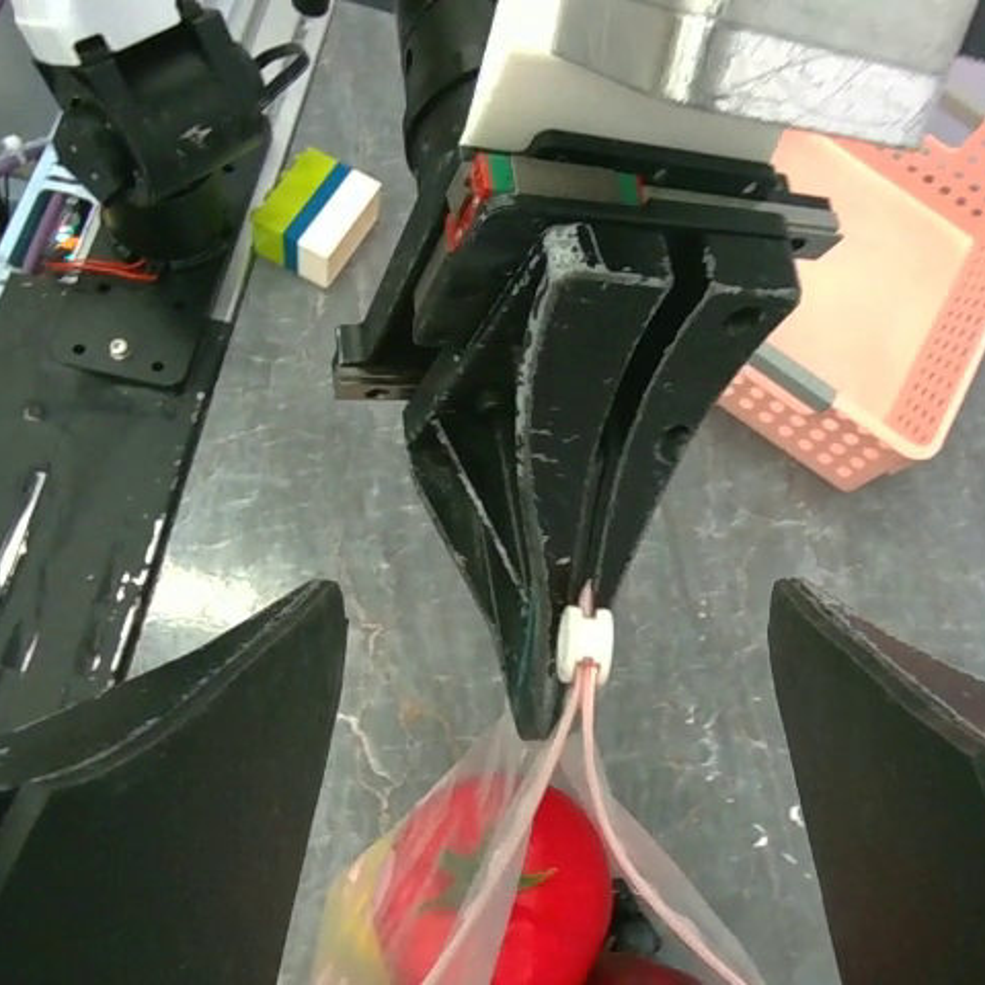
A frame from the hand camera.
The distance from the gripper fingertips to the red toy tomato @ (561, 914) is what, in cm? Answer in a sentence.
Measured at the fingertips, my distance to the red toy tomato @ (561, 914) is 15.9cm.
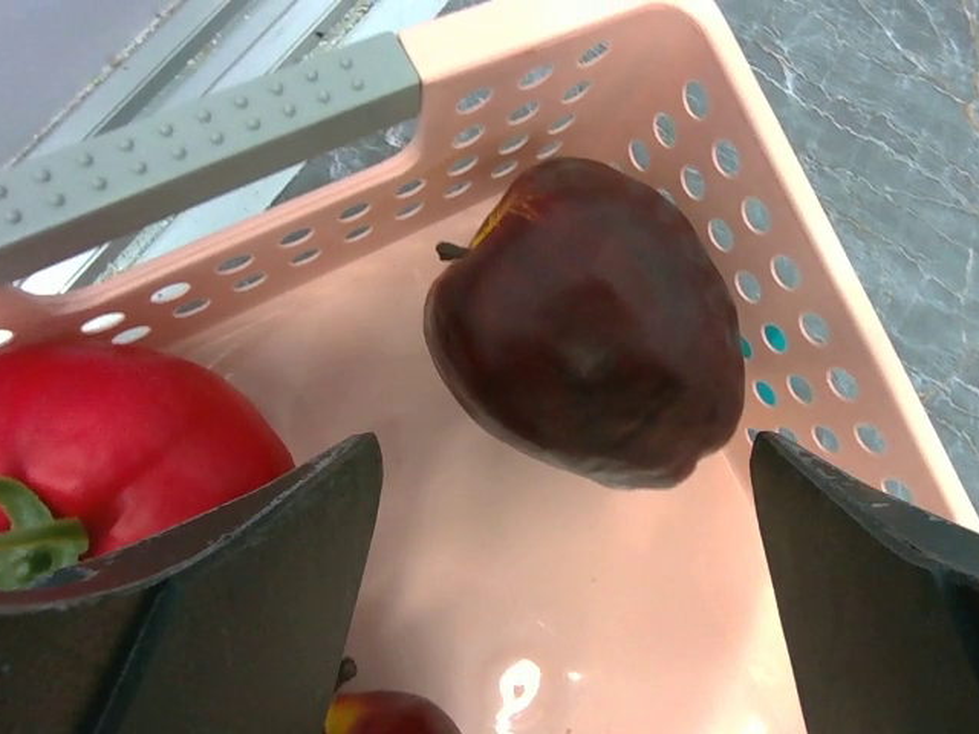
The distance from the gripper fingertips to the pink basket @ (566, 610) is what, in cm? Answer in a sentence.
Measured at the fingertips, my distance to the pink basket @ (566, 610) is 7.4cm.
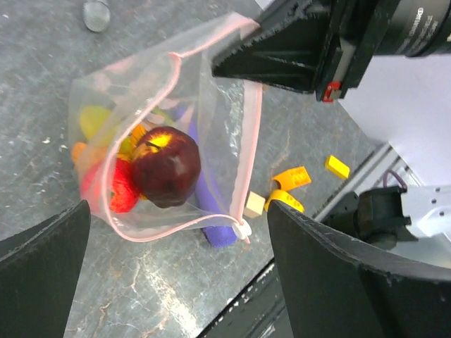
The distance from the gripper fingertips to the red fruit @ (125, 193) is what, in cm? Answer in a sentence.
Measured at the fingertips, my distance to the red fruit @ (125, 193) is 17.2cm.
